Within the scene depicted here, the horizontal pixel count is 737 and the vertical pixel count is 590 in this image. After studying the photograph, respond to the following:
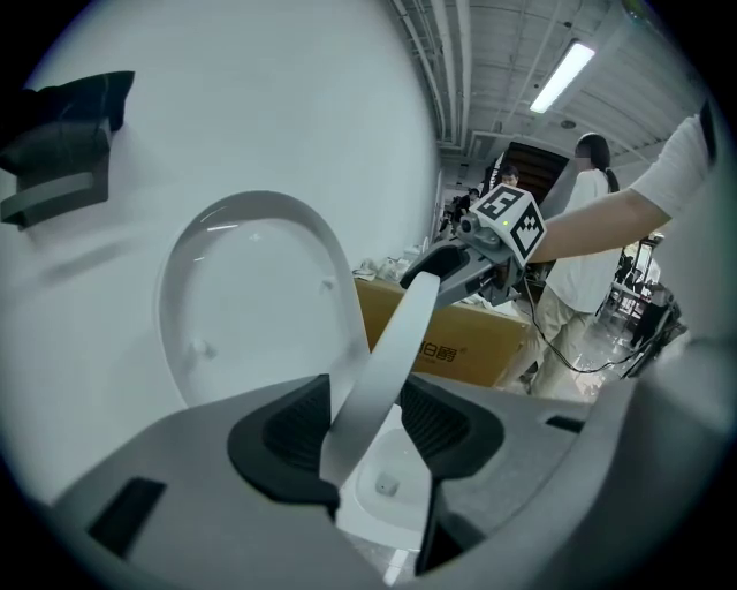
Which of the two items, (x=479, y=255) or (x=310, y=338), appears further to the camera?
(x=310, y=338)

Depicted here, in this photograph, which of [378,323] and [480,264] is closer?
[480,264]

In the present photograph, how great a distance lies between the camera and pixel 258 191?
186 mm

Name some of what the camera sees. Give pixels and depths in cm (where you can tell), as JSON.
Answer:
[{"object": "person", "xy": [587, 229]}, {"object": "seat", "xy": [386, 357], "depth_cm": 9.6}]

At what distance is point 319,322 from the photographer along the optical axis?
0.355 metres

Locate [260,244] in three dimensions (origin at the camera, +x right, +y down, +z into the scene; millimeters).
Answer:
(-156, -69, 228)

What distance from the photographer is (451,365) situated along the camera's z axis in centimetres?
72.4

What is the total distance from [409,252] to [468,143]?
3437 millimetres

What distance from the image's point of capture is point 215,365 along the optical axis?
0.170 metres

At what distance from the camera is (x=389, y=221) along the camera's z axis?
45.25 inches

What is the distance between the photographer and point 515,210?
15.4cm

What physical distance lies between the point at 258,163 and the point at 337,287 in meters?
0.351

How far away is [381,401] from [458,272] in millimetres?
171

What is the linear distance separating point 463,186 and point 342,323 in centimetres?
565.5

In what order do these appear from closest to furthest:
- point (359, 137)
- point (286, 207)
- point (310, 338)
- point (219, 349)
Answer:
point (219, 349) → point (286, 207) → point (310, 338) → point (359, 137)

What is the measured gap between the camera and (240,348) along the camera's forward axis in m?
0.204

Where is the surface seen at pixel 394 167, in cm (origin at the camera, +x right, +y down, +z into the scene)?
(18.7, -84.9, 103.1)

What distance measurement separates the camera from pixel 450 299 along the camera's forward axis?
189 millimetres
